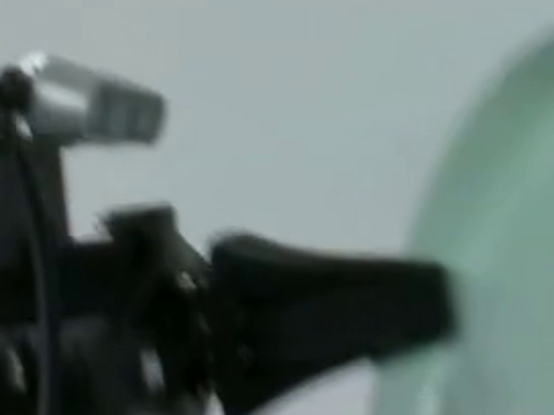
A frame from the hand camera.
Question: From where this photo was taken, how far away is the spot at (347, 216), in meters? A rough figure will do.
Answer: That's 0.73 meters.

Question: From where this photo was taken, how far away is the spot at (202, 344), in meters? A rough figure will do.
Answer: That's 0.38 meters.

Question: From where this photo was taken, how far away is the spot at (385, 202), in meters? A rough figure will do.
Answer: That's 0.71 meters.

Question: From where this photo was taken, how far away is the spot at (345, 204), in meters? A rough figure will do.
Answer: That's 0.73 meters.

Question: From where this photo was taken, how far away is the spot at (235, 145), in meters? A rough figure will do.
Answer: That's 0.74 meters.

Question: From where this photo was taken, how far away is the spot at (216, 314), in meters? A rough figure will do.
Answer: That's 0.38 meters.

